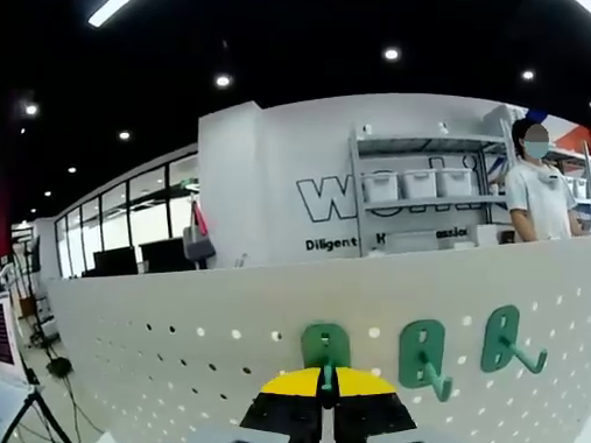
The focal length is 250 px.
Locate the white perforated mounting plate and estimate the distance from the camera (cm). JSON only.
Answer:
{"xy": [184, 349], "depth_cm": 13.8}

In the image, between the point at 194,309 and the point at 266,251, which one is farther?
the point at 266,251

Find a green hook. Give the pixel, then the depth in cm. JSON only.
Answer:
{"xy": [325, 347], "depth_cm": 11.4}

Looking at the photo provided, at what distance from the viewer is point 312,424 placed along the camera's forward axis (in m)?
0.054

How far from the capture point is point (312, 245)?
254.9cm

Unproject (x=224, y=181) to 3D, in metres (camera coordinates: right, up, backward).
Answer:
(-0.751, 0.433, -2.509)

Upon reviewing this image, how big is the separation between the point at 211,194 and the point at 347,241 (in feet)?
5.018

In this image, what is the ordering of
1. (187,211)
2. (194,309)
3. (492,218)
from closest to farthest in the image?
1. (194,309)
2. (492,218)
3. (187,211)

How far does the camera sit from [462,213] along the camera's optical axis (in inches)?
85.20

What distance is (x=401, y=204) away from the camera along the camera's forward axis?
1864 millimetres

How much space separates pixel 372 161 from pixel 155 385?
2.560 m

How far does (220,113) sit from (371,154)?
172.2 cm

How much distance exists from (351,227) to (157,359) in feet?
7.967

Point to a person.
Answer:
(539, 192)

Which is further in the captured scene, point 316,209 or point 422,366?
point 316,209

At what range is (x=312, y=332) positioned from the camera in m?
0.116

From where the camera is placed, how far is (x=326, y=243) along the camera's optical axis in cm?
252.1

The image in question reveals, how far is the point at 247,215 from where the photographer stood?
2.450 meters

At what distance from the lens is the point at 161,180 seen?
3549mm

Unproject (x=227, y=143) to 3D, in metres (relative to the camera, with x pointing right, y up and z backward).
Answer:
(-0.740, 0.844, -2.513)
